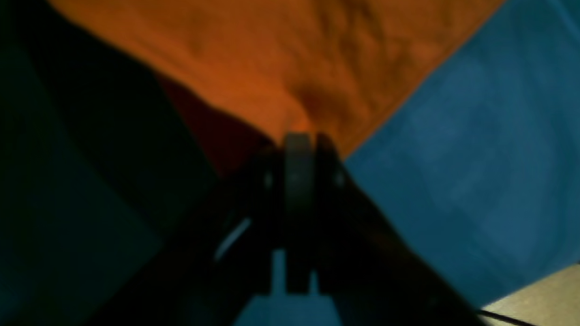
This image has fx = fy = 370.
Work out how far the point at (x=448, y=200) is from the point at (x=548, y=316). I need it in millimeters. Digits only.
1321
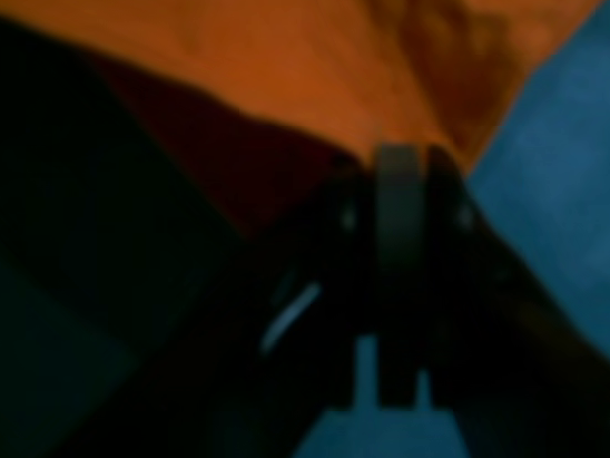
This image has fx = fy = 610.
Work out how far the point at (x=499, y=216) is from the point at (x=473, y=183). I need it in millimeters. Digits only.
12
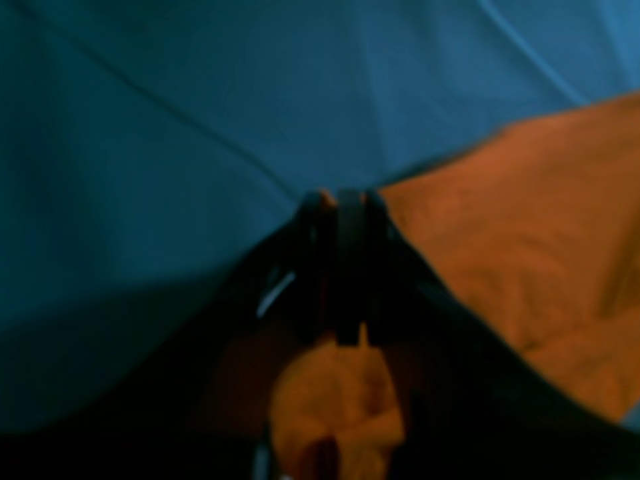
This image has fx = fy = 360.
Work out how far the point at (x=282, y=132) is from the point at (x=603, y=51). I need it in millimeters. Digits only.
252
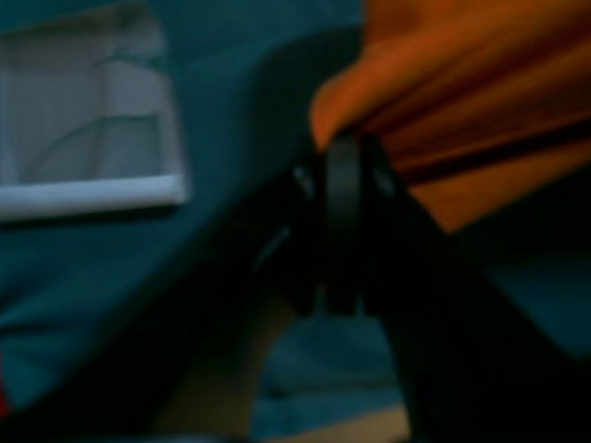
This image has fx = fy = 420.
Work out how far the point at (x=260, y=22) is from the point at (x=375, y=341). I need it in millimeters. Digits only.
163
